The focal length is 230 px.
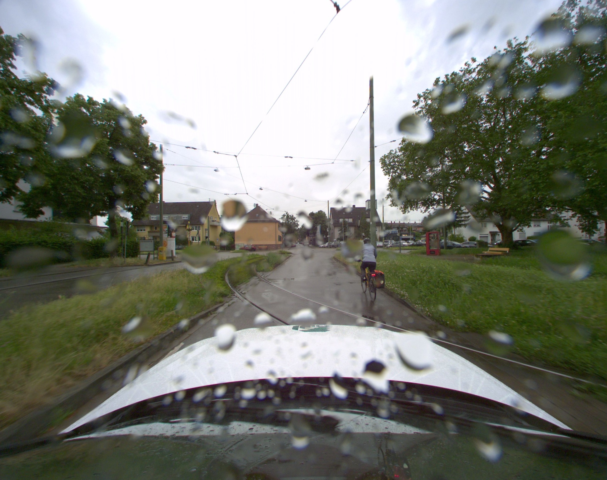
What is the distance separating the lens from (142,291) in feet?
16.6

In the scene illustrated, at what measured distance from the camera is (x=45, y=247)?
55.2ft

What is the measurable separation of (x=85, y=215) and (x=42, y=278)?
10.5 m

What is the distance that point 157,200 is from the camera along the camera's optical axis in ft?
63.7

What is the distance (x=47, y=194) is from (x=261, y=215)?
42.7 m

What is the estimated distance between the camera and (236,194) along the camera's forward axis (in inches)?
712

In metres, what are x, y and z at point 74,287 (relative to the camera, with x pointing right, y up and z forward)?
(-8.49, -1.76, 8.26)

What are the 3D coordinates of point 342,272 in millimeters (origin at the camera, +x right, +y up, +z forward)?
(1730, -1696, 11412)

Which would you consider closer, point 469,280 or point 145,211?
point 469,280

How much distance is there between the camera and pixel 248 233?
2148 inches

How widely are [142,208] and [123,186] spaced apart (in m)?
3.94

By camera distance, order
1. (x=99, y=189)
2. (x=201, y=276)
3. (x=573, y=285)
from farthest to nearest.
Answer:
(x=99, y=189), (x=201, y=276), (x=573, y=285)

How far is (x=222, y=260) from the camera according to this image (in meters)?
16.4

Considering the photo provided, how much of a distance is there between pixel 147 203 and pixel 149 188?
1.10 m

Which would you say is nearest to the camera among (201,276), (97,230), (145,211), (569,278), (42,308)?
(42,308)

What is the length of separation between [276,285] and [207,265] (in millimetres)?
6749

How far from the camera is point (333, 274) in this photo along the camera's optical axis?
10831 mm

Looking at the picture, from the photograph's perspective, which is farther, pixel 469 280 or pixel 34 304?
pixel 469 280

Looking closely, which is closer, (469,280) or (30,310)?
(30,310)

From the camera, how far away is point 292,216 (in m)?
78.3

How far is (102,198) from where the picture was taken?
15.5 metres

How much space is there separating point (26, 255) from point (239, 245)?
38.2 meters

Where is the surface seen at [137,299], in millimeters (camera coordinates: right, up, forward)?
(-3139, -1100, 4177)
